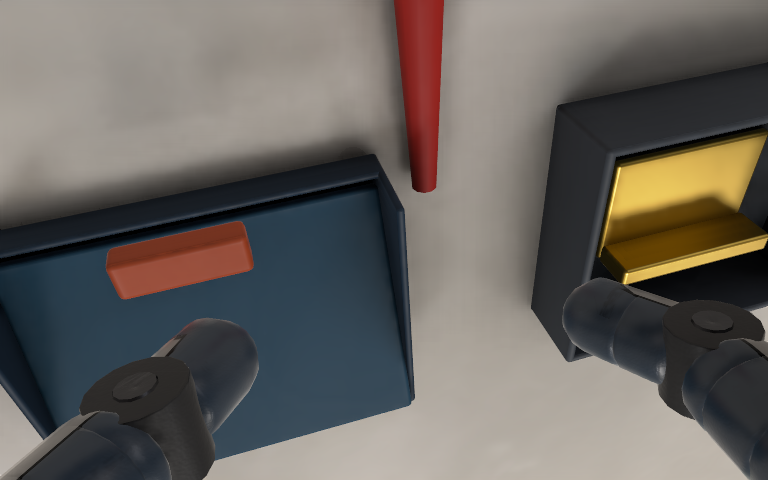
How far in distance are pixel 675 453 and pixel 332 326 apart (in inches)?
15.02

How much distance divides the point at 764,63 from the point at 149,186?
0.261 metres

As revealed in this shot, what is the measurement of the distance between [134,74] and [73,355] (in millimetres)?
106

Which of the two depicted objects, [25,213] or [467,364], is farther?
[467,364]

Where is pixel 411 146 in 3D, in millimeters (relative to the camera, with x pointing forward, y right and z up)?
(225, 10, 35)

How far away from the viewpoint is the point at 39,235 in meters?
0.206

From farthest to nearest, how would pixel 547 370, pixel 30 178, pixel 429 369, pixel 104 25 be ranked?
pixel 547 370 > pixel 429 369 > pixel 30 178 > pixel 104 25

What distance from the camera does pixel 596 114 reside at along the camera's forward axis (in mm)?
235

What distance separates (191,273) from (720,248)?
0.245m

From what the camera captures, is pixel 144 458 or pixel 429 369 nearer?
pixel 144 458

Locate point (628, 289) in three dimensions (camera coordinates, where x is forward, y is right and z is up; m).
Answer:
(0.121, 0.049, -0.010)

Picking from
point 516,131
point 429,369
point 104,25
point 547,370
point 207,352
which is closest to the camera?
point 207,352

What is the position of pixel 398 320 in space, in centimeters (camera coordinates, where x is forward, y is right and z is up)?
(25.0, 0.6, -3.4)

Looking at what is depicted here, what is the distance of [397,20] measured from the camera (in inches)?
7.68

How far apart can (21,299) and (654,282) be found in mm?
297

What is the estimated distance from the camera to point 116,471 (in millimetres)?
95

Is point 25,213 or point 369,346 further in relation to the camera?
point 369,346

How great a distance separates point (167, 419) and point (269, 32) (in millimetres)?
135

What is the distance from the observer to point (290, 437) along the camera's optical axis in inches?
10.09

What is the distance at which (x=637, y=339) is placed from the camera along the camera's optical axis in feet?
0.367

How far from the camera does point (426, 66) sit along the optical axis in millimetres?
201

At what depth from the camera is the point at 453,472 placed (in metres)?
0.406

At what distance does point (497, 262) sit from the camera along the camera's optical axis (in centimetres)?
29.2
